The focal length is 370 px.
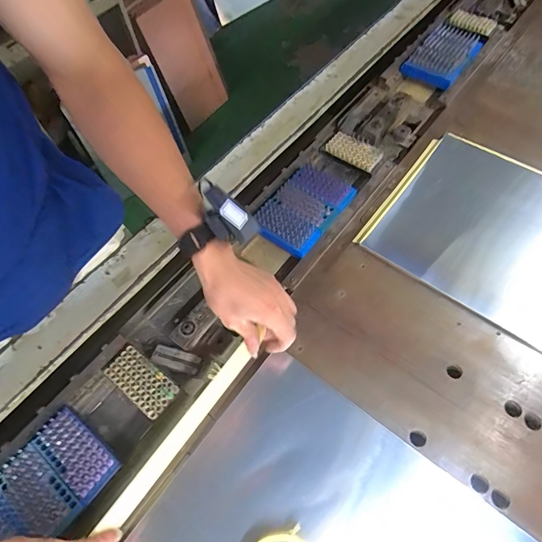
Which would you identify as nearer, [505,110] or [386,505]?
[386,505]

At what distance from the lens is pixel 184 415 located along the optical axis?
0.51 metres

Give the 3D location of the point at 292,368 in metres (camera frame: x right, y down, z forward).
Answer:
(0.029, 0.133, 0.506)

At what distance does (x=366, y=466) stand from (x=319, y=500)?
2.71 inches

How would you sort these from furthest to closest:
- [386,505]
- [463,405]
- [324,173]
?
[324,173] → [463,405] → [386,505]

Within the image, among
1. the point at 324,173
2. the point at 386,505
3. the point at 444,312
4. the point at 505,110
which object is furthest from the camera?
the point at 505,110

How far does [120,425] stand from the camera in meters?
0.52

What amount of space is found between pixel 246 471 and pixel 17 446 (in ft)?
0.99

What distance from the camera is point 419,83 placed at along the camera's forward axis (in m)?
0.83

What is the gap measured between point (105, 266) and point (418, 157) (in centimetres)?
60.8

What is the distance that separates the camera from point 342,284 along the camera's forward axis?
57.9 centimetres

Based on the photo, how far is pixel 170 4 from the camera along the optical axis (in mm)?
1649

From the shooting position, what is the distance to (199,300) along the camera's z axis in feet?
1.88

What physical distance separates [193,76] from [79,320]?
1.70 m

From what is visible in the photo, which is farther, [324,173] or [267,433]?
[324,173]

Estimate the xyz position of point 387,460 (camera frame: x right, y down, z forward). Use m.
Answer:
(0.142, 0.230, 0.451)

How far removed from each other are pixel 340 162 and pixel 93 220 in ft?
1.54

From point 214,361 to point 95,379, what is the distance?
16.9cm

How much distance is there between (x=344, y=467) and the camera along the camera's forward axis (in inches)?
17.80

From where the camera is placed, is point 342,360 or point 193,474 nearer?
point 193,474

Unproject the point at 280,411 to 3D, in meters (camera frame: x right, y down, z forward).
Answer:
(0.012, 0.185, 0.489)

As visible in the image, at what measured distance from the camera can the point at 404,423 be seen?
0.48m

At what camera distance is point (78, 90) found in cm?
36.6
